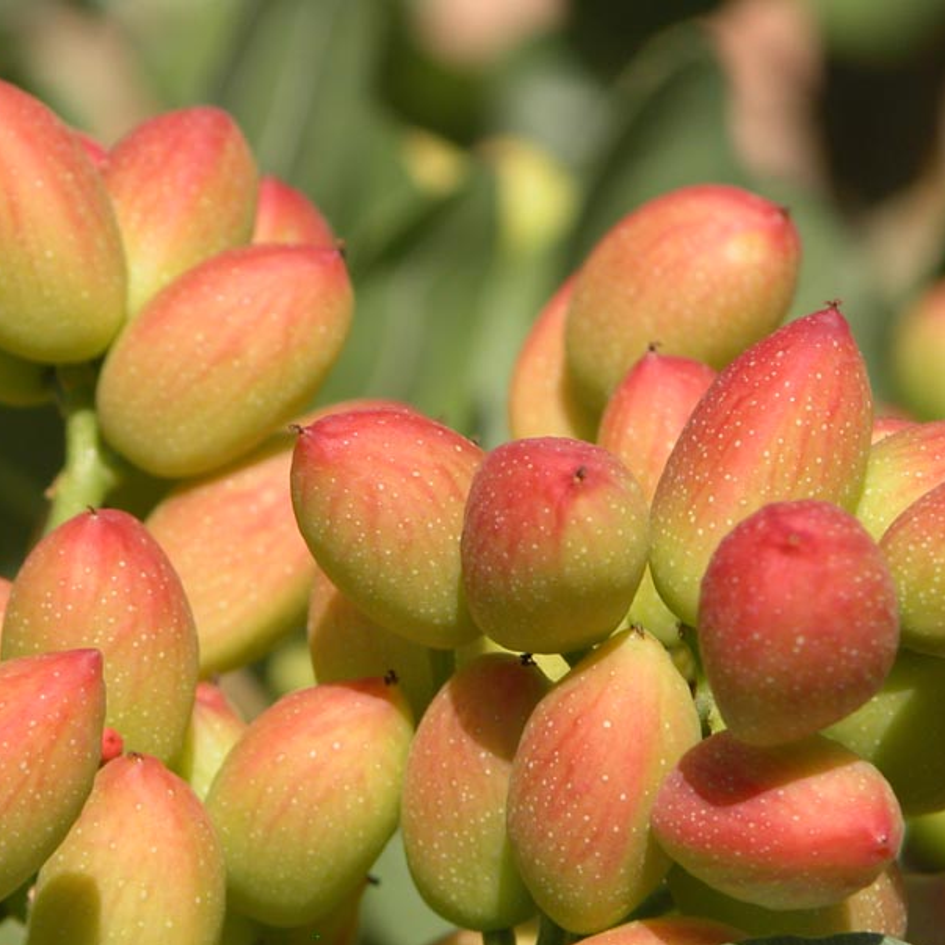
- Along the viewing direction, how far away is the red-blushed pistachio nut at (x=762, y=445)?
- approximately 22.3 cm
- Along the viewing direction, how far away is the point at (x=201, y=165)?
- approximately 26.9 cm
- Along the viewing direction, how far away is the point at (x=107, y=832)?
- approximately 22.9 cm
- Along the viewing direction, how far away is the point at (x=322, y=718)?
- approximately 23.9 cm
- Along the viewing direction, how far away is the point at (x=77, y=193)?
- approximately 25.9 cm
